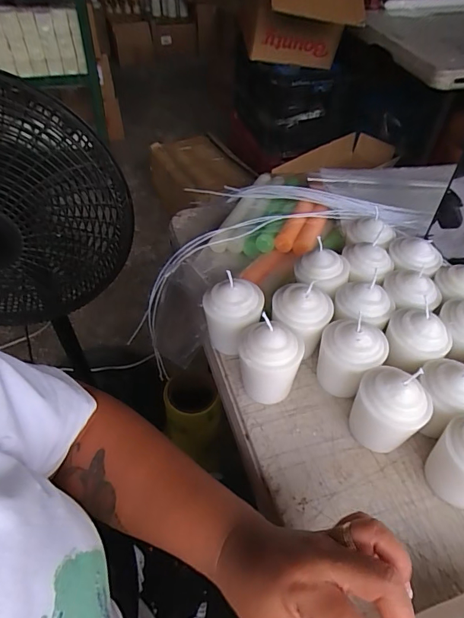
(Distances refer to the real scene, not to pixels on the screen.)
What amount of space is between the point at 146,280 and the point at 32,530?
142.6 centimetres

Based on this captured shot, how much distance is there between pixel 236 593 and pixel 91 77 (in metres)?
1.95

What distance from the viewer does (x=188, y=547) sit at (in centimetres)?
29.7

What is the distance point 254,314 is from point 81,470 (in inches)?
7.69

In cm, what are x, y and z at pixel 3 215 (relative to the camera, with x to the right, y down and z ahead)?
(-32.7, -13.4, 59.5)

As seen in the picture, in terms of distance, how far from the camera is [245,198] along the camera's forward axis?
0.60 metres

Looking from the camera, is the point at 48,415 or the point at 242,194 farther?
the point at 242,194

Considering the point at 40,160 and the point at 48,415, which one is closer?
the point at 48,415

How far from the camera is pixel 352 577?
0.23 m

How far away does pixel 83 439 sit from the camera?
0.34 metres

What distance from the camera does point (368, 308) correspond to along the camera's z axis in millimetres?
396

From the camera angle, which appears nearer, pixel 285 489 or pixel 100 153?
pixel 285 489

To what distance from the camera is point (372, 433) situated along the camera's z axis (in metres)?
0.35

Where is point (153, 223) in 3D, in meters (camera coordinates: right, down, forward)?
(-0.344, -0.378, 1.829)

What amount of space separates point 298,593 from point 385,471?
0.518 feet

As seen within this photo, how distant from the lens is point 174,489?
1.038 feet

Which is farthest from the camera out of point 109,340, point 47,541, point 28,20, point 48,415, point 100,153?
point 28,20

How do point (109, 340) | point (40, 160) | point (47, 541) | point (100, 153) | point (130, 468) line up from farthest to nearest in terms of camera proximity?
1. point (109, 340)
2. point (100, 153)
3. point (40, 160)
4. point (130, 468)
5. point (47, 541)

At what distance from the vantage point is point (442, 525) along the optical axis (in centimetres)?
32.5

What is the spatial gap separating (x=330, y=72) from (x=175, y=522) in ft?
5.42

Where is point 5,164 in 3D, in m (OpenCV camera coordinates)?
(-0.309, -0.197, 0.565)

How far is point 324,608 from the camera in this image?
8.74 inches

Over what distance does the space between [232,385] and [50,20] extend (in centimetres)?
174.6
